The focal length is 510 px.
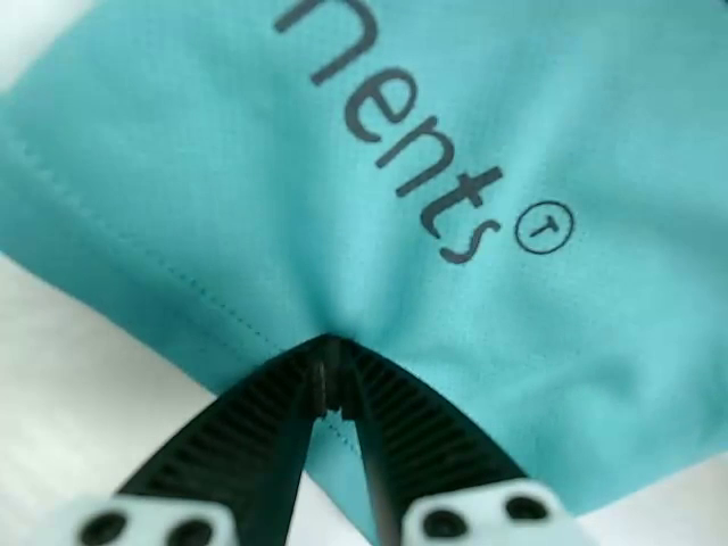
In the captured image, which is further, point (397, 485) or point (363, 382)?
point (363, 382)

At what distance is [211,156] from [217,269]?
28 millimetres

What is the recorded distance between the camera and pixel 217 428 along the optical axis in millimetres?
95

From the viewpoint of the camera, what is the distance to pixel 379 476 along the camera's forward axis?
8.9 cm

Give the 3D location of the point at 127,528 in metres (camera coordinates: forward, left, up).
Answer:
(0.071, 0.033, -0.035)

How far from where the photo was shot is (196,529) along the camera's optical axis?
0.238ft

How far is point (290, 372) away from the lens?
0.115 meters

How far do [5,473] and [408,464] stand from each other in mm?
122

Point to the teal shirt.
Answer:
(456, 137)

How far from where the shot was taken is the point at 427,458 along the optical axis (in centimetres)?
8.9

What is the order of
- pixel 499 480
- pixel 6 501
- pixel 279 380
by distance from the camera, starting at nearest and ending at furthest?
1. pixel 499 480
2. pixel 279 380
3. pixel 6 501

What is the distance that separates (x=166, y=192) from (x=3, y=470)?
3.63 inches

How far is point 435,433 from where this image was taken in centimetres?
9.5

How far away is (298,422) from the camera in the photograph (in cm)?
10.5

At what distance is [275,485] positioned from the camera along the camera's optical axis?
89 millimetres

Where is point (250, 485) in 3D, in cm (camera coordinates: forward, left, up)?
(8.3, 1.8, -3.4)

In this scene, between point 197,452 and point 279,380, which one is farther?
point 279,380
